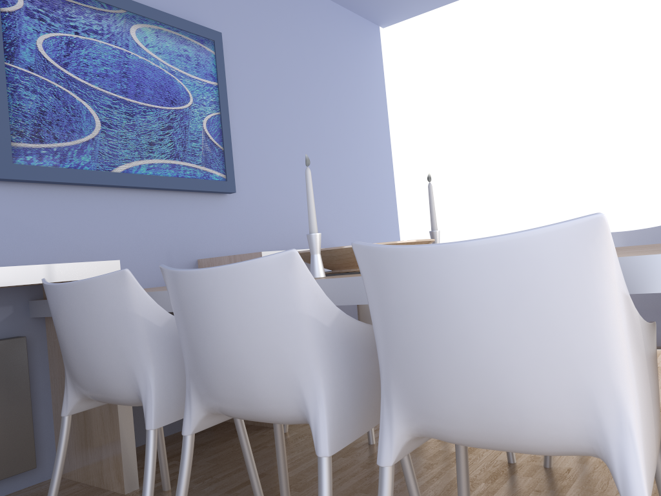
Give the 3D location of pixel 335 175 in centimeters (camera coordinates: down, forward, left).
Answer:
(-52, 409, -3)

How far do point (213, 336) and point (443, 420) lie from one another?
535mm

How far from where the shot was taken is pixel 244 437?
177cm

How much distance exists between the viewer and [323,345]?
1199 millimetres

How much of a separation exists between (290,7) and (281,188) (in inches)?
49.9

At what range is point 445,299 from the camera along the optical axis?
3.00ft

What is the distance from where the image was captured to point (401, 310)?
99 centimetres

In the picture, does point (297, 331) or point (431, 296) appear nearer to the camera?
point (431, 296)

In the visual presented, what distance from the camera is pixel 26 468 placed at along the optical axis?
2149mm

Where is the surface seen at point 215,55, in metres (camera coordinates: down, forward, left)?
(-1.06, 3.15, 0.63)

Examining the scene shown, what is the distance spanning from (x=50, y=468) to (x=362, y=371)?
5.51 feet

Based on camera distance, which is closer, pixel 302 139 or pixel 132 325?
pixel 132 325

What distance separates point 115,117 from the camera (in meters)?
2.61

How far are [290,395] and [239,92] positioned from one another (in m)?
2.53

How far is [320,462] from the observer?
116 cm

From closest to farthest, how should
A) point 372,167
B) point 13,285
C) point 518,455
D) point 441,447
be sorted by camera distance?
point 13,285 < point 518,455 < point 441,447 < point 372,167

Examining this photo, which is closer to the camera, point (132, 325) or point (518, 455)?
point (132, 325)

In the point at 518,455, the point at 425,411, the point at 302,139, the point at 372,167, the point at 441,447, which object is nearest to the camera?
the point at 425,411

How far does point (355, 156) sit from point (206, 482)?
9.19 feet

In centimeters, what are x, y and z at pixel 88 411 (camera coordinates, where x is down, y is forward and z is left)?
(62, 217, 92)

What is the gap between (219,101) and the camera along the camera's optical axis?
10.3 ft

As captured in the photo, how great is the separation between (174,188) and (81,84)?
0.63m

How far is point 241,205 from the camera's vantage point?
3303 millimetres
